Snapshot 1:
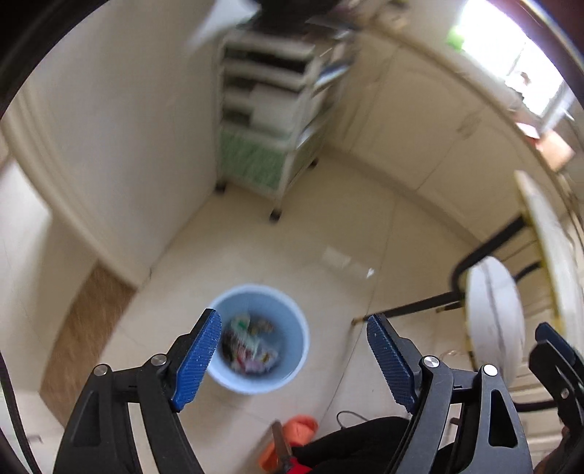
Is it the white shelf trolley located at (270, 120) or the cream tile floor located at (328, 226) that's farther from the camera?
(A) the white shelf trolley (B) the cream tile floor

(B)

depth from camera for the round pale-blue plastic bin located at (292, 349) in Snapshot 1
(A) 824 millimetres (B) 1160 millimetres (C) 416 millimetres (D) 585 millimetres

(D)

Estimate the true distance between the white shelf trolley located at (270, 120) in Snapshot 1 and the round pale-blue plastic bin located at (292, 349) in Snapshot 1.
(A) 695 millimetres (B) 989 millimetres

(A)

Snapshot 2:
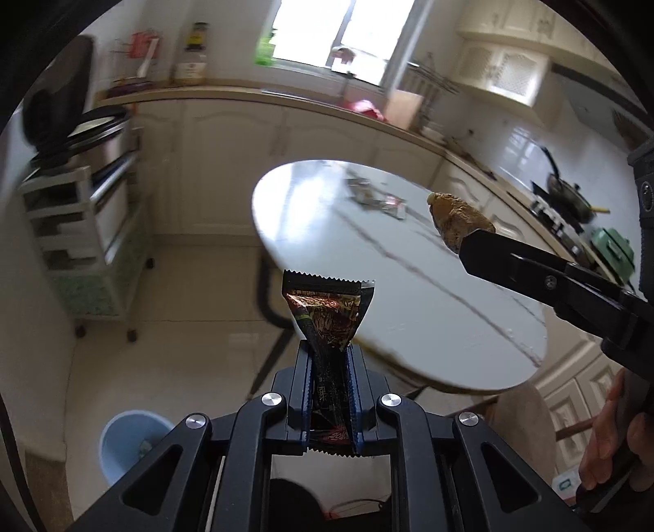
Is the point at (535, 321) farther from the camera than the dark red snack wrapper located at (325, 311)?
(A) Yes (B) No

(A)

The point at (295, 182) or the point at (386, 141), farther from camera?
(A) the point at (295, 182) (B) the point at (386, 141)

(B)

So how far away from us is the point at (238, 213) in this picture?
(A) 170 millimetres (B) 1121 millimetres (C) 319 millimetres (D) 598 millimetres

(B)

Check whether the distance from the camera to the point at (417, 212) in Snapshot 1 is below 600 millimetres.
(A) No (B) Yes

(A)

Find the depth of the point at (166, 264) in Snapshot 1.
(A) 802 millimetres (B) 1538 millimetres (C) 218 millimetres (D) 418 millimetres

(A)

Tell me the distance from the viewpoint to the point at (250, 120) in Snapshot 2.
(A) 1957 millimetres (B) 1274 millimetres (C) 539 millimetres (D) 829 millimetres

(D)

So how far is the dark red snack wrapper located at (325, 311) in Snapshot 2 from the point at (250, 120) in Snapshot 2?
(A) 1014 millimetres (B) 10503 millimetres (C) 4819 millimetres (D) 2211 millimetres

(A)

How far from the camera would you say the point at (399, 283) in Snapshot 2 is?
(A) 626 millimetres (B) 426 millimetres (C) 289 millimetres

(C)

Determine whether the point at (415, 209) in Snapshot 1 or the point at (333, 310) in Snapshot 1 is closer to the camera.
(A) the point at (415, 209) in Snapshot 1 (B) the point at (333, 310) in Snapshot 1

(B)

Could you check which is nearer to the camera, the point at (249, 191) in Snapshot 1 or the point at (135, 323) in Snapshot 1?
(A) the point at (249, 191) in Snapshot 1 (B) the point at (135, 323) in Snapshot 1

(B)

